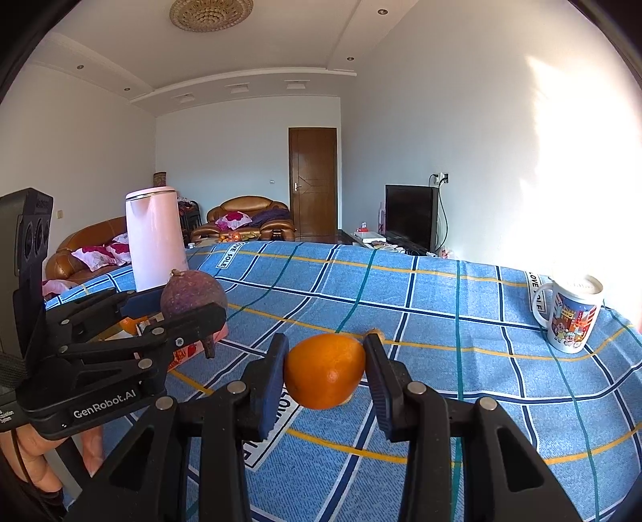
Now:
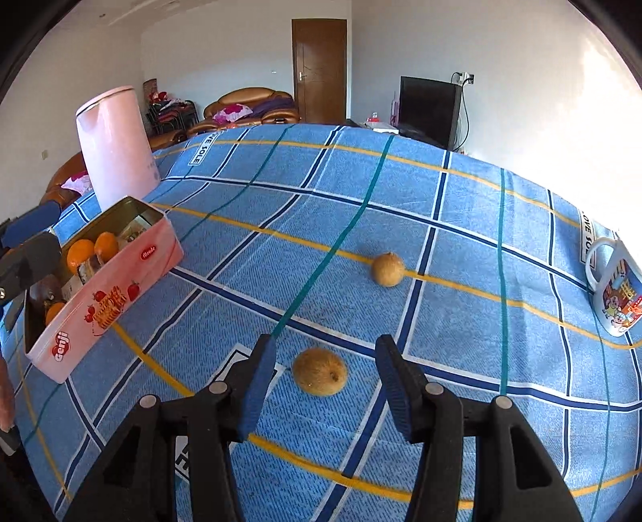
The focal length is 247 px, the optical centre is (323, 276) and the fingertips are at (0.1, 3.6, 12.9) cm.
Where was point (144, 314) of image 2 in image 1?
[200, 366]
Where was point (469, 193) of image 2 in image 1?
[431, 285]
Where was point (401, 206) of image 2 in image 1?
[383, 301]
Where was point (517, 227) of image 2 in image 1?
[471, 301]
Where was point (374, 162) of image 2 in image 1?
[362, 272]
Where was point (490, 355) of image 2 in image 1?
[448, 379]
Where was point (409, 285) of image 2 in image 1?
[388, 348]
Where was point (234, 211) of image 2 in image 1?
[263, 306]
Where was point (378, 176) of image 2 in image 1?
[366, 282]
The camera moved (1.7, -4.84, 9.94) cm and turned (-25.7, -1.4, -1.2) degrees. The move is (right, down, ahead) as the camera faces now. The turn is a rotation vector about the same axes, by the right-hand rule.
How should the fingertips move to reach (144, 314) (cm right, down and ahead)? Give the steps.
Same point in image 1: (200, 366)
Lens distortion: too large to triangulate
Depth: about 16.4 cm
Right of the camera: about -14.9 cm
Down from the camera: about 3.1 cm
Offset = (right, down, depth) - fingertips = (-14.9, 3.1, 16.4) - (0.1, 3.6, 12.9) = (-15.0, -0.5, 3.5) cm
Between the fingers? no
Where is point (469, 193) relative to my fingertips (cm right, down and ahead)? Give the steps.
Same point in image 1: (431, 285)
Lens distortion: too large to triangulate
Depth: about 23.5 cm
Right of the camera: about 16.6 cm
Down from the camera: about -9.4 cm
Offset = (right, down, depth) - fingertips = (16.6, -9.4, 23.5) - (0.1, 3.6, 12.9) = (16.5, -13.0, 10.6) cm
Between the fingers? no
